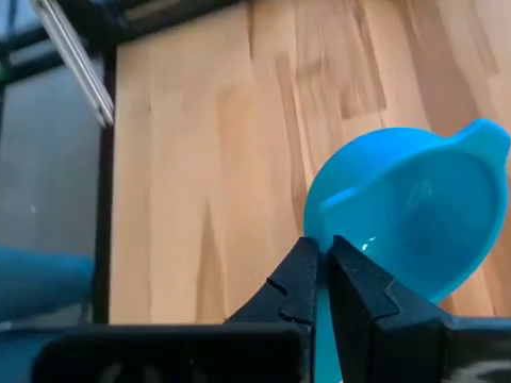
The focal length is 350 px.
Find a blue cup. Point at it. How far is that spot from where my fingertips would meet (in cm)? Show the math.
Where the fingertips would meet: pixel (323, 252), depth: about 10.9 cm
Blue cup: pixel (408, 195), depth: about 12.8 cm
Ahead = object depth - fingertip depth = 12.8 - 10.9 = 1.9 cm
Right of the fingertips: about 3.3 cm
Down from the fingertips: about -1.8 cm
Distance = sqrt(ahead^2 + right^2 + down^2) = sqrt(1.9^2 + 3.3^2 + (-1.8)^2) = 4.2 cm
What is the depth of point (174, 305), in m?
0.34
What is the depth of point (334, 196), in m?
0.10
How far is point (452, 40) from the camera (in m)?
0.33
